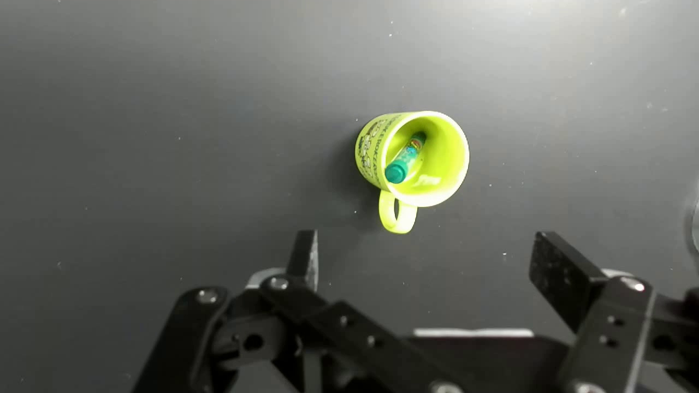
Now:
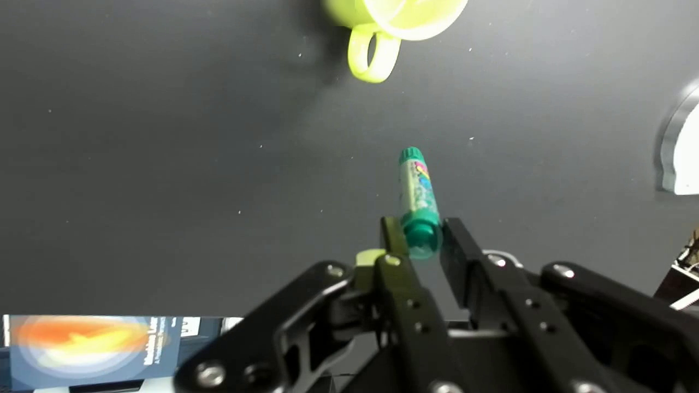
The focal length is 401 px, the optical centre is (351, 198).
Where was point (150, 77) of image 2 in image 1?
[242, 247]
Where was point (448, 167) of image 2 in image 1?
[486, 281]
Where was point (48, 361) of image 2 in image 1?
out of view
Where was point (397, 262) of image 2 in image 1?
on the gripper
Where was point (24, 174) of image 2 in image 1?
[155, 329]
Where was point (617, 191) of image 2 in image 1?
[658, 280]
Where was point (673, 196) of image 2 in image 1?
out of view
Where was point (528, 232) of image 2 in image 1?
hidden
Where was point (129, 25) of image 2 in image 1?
[229, 214]
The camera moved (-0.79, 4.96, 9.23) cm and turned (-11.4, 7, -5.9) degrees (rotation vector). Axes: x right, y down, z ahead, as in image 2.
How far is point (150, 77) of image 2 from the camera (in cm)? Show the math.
Same point in image 1: (242, 247)
Lens distortion: small
Without the rotation = (242, 247) rotated by (11.4, -7, 5.9) degrees = (187, 153)
Disparity in y = 153 − 77 = 76 px
Pixels from centre = 153 − 198 = -45 px
Depth = (focal length × move down − pixels from centre × move ahead) / disparity = (401 × 4.96 − (-45) × 9.23) / 76 = (1988.96 − (-415.35)) / 76 = 2404.31 / 76 = 31.6 cm
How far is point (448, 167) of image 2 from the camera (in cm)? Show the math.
Same point in image 1: (486, 281)
Lens distortion: small
Without the rotation = (486, 281) rotated by (11.4, -7, 5.9) degrees = (426, 209)
Disparity in y = 209 − 167 = 42 px
Pixels from centre = 209 − 198 = 11 px
Depth = (focal length × move down − pixels from centre × move ahead) / disparity = (401 × 4.96 − 11 × 9.23) / 42 = (1988.96 − 101.53) / 42 = 1887.43 / 42 = 44.9 cm
